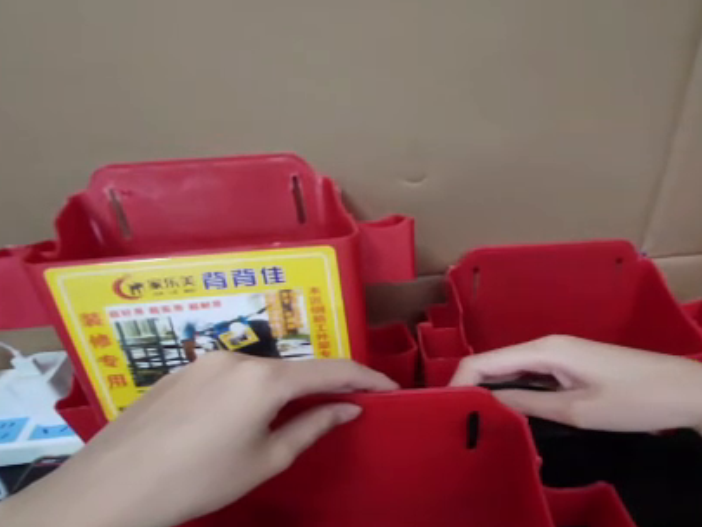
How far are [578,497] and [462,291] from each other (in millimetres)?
211

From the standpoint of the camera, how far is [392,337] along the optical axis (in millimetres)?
366

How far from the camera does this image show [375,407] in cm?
23.5

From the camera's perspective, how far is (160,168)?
34.5 centimetres

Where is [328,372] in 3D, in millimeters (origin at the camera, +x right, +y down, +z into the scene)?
(-9, 55, 205)

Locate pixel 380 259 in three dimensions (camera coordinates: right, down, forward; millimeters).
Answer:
(16, -2, 296)

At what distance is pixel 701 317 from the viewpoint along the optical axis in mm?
377

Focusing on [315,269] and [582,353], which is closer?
[582,353]

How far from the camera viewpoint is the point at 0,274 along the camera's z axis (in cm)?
25.9

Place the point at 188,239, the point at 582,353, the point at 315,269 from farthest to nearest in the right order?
the point at 188,239 → the point at 315,269 → the point at 582,353

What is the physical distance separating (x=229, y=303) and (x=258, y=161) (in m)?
0.134

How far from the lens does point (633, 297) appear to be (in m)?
0.407

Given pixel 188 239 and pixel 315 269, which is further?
pixel 188 239

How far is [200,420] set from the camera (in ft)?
0.572

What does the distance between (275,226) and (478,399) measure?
197mm

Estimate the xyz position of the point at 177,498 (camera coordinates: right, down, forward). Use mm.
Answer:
(-56, 99, 168)

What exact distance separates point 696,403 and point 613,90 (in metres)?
0.245

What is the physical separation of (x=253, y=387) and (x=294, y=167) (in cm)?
21.3

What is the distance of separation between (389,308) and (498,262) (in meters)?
0.090

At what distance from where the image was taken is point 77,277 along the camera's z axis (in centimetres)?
25.2

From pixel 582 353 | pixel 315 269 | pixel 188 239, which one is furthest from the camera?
pixel 188 239

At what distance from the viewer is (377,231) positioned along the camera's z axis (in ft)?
0.957
